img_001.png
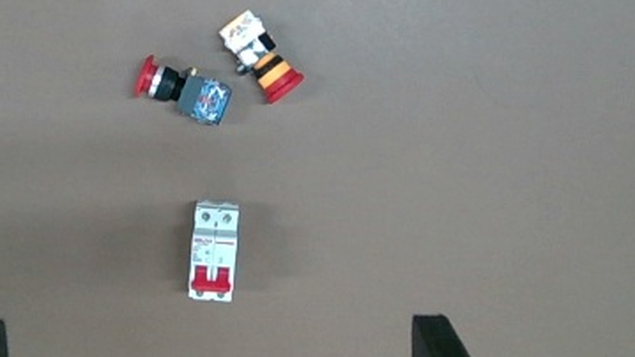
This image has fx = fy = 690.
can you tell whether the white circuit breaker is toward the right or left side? left
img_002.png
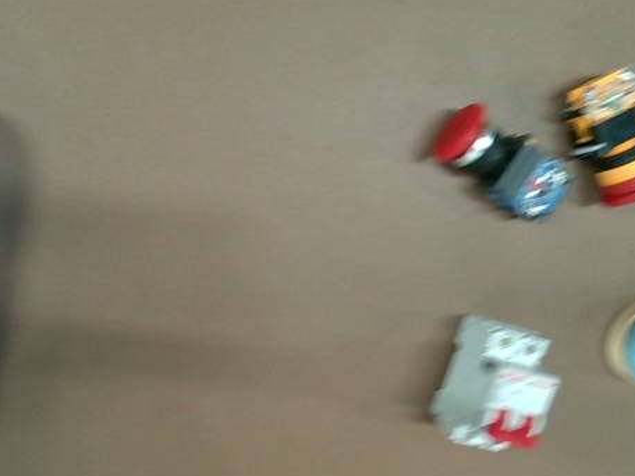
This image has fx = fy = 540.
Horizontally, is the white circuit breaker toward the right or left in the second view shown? right
